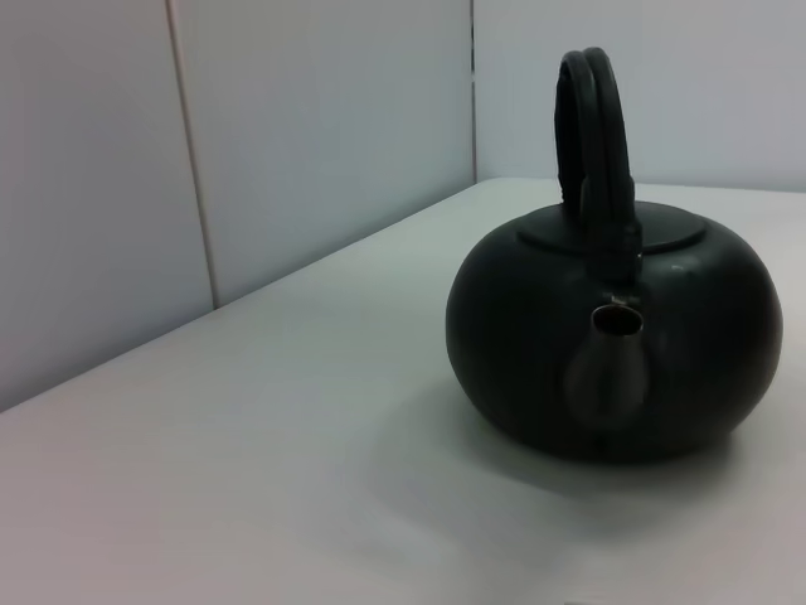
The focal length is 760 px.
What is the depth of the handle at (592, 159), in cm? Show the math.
Actual span ≈ 8.8 cm
Edges: (575, 50), (612, 281)
Apparent span = √((612 − 575)² + (281 − 50)²) = 234 px
Depth = focal length × actual span ÷ apparent span = 760 × 8.8 ÷ 234 = 28.6 cm
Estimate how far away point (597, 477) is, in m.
0.301
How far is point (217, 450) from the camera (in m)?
0.341
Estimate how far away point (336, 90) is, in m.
0.588
